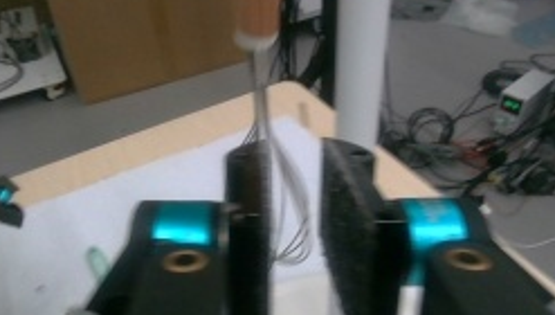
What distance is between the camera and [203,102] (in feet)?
6.169

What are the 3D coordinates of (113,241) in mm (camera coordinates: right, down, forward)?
(-175, 90, 509)

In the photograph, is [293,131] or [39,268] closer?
[39,268]

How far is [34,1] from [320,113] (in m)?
2.092

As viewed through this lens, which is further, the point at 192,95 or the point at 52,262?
the point at 192,95

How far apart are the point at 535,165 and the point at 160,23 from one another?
1370 millimetres

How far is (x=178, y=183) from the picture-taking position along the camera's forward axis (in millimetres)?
578

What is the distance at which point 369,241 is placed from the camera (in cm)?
8.1

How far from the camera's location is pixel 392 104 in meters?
1.837

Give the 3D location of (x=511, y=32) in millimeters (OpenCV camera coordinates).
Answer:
(1023, -549, 2220)

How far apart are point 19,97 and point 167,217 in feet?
7.136

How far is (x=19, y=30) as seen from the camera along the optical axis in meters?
2.052

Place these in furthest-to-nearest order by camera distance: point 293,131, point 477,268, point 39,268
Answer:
point 293,131 → point 39,268 → point 477,268

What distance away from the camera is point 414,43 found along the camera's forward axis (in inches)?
86.06

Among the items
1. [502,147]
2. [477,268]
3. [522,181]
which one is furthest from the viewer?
[502,147]

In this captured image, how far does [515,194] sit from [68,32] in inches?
61.60

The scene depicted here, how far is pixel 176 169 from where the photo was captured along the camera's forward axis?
0.598 metres

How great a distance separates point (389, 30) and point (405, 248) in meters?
2.352

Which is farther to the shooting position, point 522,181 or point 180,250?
point 522,181

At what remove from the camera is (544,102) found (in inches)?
62.84

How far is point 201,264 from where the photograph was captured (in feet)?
0.218

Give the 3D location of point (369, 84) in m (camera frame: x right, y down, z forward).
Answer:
(0.037, -0.029, 0.200)

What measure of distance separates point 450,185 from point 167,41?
3.827 ft
